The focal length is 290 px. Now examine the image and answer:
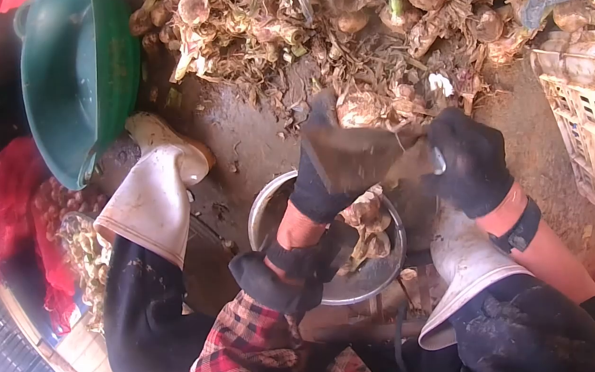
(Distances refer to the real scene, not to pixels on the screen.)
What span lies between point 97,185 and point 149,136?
1.572 ft

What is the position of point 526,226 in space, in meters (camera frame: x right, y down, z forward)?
(0.219, 0.046, 0.218)

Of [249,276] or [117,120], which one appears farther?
[117,120]

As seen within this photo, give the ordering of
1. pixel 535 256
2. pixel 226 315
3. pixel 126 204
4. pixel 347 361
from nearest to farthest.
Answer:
pixel 535 256, pixel 226 315, pixel 347 361, pixel 126 204

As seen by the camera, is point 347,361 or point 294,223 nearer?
point 294,223

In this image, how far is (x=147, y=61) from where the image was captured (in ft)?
1.730

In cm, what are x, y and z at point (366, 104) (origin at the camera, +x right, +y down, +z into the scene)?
(5.8, -6.9, 23.6)

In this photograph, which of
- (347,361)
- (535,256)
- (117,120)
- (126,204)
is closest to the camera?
(535,256)

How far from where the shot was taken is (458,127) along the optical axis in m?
0.222

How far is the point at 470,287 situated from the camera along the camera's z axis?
238mm

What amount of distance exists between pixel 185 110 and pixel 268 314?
0.460 m

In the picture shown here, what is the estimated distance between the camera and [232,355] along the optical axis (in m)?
0.237

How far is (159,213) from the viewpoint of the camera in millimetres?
445

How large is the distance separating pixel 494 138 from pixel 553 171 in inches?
13.53

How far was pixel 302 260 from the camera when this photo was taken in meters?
0.270

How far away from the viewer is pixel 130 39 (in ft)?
1.569

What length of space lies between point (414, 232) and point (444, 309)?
0.294 metres

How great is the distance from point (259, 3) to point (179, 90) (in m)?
0.306

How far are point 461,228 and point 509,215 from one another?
15.5 centimetres

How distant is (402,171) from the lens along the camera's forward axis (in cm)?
21.8

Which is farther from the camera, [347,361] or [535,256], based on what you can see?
[347,361]

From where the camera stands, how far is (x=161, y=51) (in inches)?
19.74

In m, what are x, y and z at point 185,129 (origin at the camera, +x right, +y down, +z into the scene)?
(-0.245, -0.115, 0.591)
